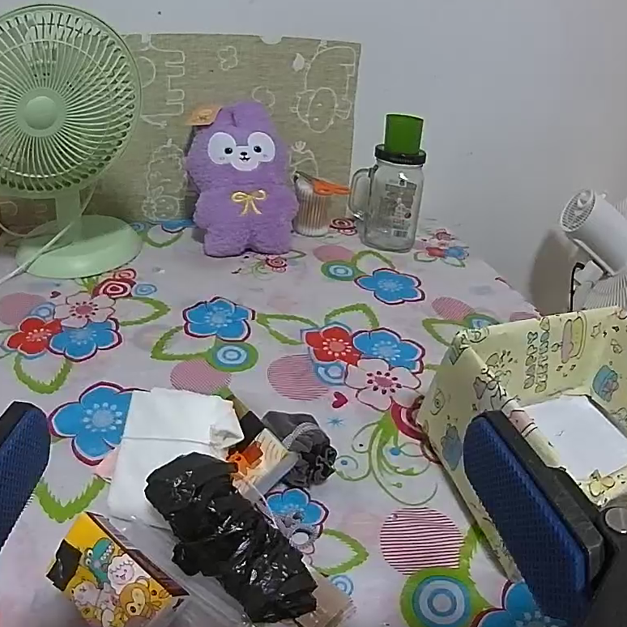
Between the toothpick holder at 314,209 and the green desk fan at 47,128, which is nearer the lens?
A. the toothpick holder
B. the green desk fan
B.
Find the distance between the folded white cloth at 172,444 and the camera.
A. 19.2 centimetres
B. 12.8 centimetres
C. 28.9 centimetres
C.
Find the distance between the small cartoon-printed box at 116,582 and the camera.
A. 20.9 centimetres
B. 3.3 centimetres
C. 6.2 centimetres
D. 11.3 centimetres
A.
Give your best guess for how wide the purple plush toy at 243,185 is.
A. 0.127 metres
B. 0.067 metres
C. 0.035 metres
A.
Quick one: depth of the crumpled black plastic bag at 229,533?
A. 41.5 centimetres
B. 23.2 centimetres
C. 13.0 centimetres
B.
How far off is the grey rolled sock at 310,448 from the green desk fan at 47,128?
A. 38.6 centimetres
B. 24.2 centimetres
A.
